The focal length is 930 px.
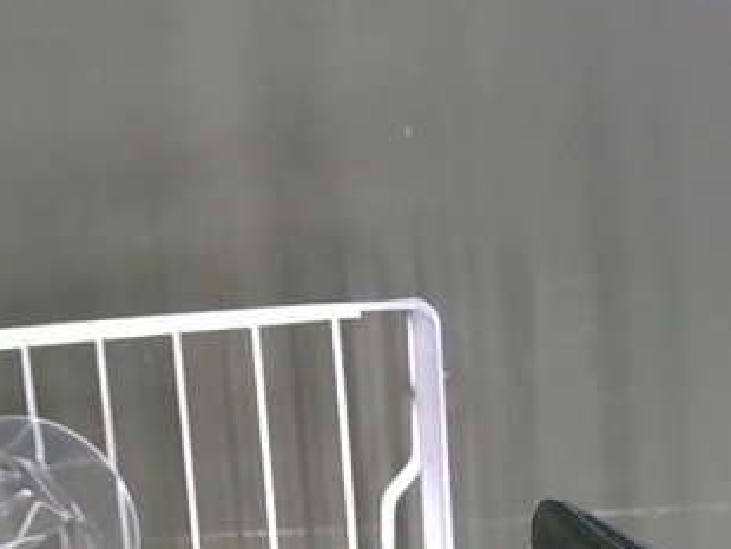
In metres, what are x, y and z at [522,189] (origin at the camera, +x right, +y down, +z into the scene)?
(0.055, -0.029, 0.342)

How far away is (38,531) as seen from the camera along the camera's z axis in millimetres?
239

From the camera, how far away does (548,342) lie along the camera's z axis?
341 millimetres

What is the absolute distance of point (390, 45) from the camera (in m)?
0.344

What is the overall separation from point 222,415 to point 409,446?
0.070 metres

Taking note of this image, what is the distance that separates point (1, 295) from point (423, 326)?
161 millimetres

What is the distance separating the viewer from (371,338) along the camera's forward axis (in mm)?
341

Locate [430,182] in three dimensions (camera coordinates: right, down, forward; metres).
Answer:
(0.022, -0.032, 0.343)

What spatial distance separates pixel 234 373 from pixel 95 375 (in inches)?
2.12

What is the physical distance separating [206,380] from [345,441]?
0.057m

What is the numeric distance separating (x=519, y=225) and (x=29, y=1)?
199mm

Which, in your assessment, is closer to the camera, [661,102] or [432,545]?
[432,545]

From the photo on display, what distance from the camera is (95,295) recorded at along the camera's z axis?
0.344m

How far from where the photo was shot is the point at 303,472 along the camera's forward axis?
34.1 cm

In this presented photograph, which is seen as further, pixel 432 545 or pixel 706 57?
pixel 706 57

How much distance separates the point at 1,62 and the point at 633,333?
0.831 ft

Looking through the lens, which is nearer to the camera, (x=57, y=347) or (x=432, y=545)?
(x=432, y=545)

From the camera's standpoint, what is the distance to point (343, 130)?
0.344 meters

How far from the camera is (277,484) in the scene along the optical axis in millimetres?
341

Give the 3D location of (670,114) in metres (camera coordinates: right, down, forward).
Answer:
(0.105, -0.054, 0.342)

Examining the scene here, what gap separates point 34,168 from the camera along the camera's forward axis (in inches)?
13.62
